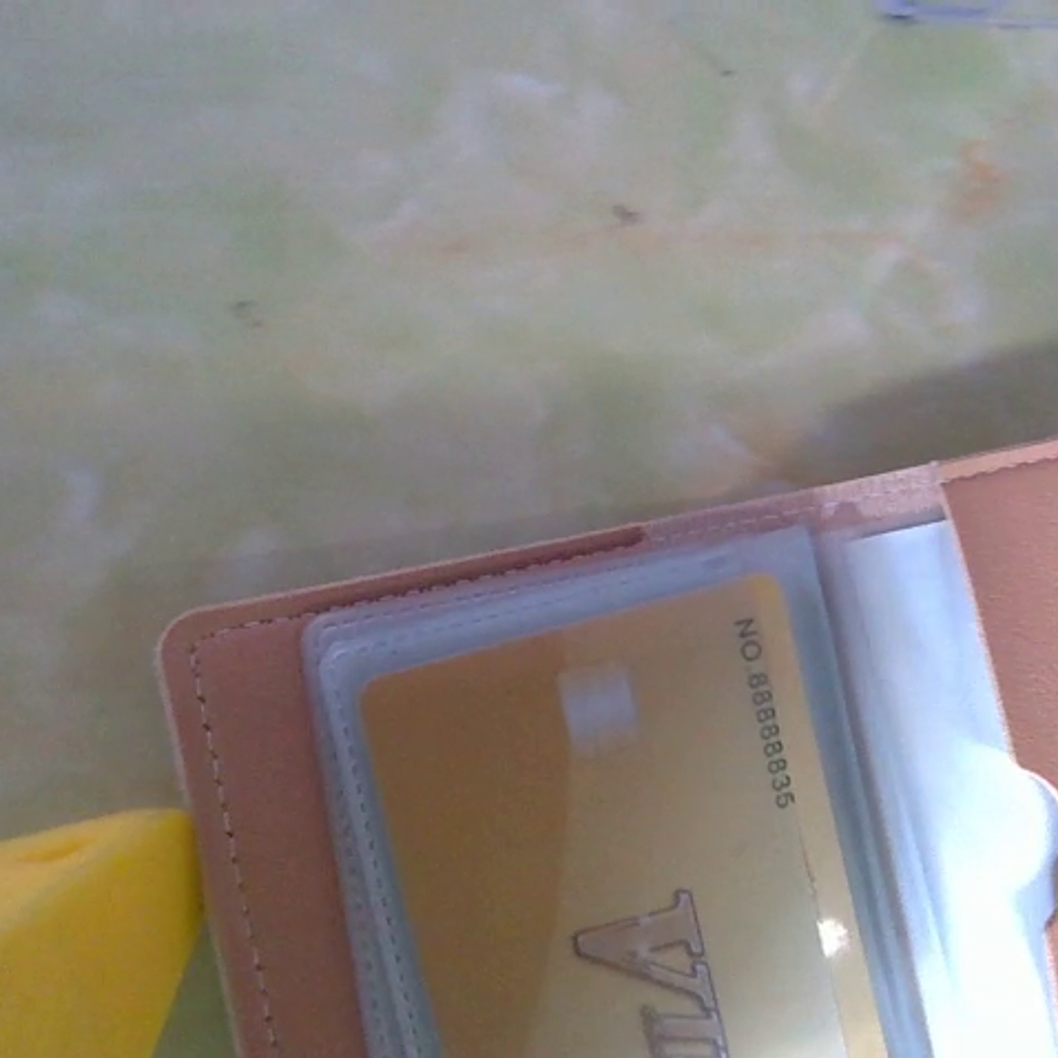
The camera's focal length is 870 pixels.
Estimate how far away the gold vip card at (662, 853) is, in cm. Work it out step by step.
Actual size ≈ 5.1 cm
Endpoints: (405, 913), (830, 814)
Size in pixels = √((830 − 405)² + (913 − 814)²) = 436 px
Distance from the camera = focal length × actual size ÷ size in pixels = 870 × 5.1 ÷ 436 = 10.2 cm
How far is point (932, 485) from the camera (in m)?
0.115
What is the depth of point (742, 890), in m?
0.101
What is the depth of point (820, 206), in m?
0.135
